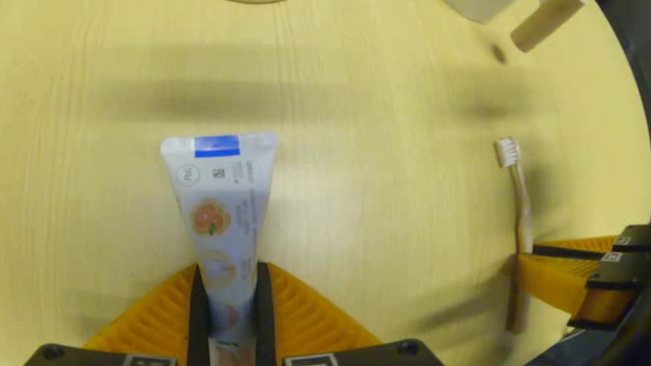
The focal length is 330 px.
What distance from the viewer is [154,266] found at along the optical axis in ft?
0.46

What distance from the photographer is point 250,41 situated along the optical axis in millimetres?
171

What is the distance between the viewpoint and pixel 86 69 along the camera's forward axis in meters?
0.14

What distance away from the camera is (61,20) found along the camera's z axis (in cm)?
13.2

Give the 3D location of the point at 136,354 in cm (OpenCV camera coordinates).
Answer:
(-4.6, 5.8, 6.8)

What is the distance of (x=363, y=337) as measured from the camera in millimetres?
97

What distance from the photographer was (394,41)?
8.04 inches

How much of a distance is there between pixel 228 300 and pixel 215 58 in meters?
0.14

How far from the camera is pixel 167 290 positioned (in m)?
0.11

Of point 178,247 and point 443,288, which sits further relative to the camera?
point 443,288

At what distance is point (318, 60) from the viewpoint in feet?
0.60

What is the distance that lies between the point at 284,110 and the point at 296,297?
0.11m

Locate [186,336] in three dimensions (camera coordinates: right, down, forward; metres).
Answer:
(-0.039, 0.058, 0.086)

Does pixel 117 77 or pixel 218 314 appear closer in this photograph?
pixel 218 314

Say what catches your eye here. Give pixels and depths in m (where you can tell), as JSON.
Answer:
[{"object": "desk", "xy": [39, 164], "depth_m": 0.124}, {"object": "toothpaste", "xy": [221, 214]}]

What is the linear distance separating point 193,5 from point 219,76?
0.06 m

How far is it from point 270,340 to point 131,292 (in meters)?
0.09

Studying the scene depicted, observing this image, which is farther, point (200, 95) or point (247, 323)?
point (200, 95)
